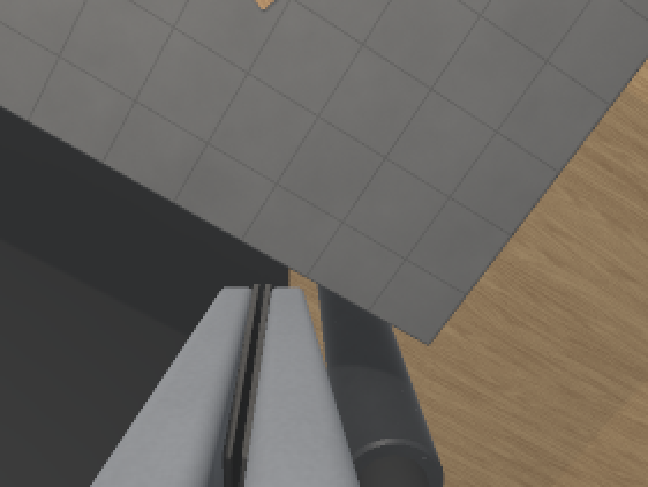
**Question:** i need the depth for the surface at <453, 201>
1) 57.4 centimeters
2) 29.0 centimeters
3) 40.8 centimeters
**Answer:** 3)

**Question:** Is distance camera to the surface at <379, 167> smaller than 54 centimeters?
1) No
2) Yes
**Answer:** 2)

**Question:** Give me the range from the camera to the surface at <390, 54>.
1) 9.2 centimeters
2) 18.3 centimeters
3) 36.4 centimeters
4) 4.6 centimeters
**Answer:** 3)

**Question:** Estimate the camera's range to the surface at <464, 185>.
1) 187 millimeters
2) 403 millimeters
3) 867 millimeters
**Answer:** 2)

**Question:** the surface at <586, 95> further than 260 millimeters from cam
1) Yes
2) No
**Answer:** 1)

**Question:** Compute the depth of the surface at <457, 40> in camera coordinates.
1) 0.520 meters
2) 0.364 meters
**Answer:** 2)

